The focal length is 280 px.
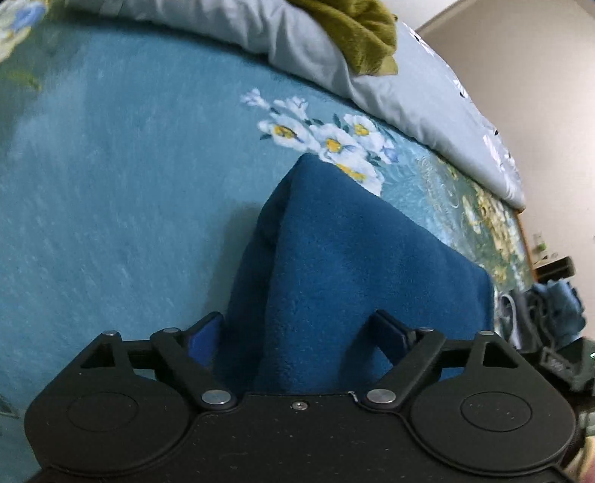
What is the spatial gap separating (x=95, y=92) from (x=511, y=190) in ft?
3.589

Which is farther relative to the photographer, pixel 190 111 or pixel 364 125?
pixel 364 125

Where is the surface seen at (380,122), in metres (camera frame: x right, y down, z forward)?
(0.130, -0.188, 0.402)

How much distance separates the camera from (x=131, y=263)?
0.487 ft

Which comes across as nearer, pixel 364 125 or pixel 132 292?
pixel 132 292

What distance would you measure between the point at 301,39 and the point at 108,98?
22.4 centimetres

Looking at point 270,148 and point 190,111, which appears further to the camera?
point 270,148

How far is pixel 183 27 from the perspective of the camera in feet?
0.714

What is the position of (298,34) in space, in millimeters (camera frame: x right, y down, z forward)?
(1, -243, 265)

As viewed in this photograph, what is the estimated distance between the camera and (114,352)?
0.239 feet

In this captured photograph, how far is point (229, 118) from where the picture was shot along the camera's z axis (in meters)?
0.234

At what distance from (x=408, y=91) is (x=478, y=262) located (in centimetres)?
34.6

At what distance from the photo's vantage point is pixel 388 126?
0.412 metres

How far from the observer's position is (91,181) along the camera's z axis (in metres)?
0.146

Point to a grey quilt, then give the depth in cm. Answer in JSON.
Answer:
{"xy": [410, 94], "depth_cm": 42.9}

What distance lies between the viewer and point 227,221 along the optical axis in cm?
19.9

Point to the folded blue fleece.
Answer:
[357, 259]

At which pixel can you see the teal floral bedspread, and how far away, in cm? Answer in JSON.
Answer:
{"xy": [108, 165], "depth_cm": 15.6}

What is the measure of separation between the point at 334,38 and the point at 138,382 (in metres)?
0.381

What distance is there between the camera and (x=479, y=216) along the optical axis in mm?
556
